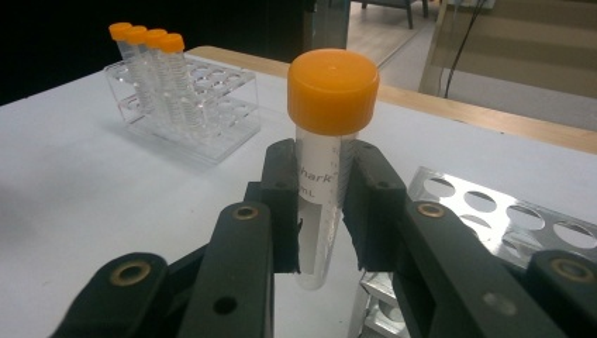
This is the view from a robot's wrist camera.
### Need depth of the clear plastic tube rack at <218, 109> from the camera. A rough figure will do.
343 millimeters

